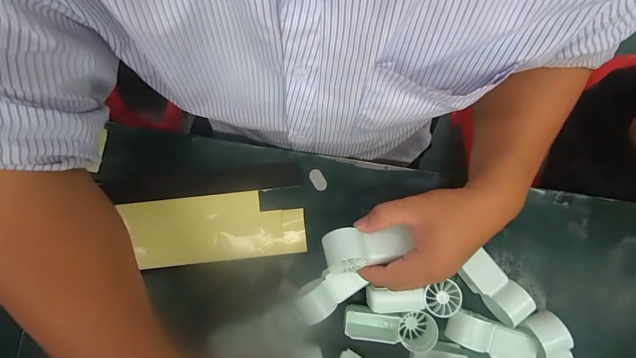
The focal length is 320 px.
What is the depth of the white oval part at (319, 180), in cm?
36.8
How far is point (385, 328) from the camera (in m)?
0.318
